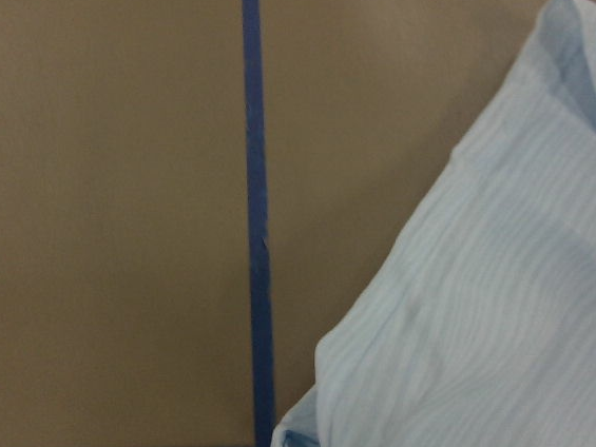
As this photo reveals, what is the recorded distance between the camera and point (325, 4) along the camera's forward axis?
10.50 inches

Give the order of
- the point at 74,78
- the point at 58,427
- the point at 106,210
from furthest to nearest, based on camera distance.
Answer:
the point at 74,78 → the point at 106,210 → the point at 58,427

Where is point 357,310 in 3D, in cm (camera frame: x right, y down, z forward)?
(2.5, 3.7, 21.0)

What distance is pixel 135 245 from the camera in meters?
0.24

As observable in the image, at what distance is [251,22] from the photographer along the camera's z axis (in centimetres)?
26.5

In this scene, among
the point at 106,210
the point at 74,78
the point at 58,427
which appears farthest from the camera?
the point at 74,78

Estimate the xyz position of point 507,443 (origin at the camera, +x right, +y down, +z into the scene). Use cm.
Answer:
(8.3, 8.7, 19.3)

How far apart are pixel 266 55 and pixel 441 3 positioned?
98 millimetres

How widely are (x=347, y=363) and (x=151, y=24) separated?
0.675 feet

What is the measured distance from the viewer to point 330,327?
0.22 meters

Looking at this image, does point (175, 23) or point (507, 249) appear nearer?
point (507, 249)

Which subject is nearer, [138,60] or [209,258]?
[209,258]

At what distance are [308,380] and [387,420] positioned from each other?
0.130 feet

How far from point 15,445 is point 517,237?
24.4cm

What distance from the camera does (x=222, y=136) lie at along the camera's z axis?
24.9 cm

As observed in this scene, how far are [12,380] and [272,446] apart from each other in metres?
0.13

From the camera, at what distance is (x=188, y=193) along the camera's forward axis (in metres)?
0.24

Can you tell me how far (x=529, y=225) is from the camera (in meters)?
0.23

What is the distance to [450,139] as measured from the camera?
244 millimetres

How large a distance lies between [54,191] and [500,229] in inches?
8.53

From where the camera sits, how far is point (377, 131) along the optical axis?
24.7 centimetres

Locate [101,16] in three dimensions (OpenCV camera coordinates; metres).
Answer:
(-0.109, -0.115, 0.271)

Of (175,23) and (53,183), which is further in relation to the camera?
(175,23)
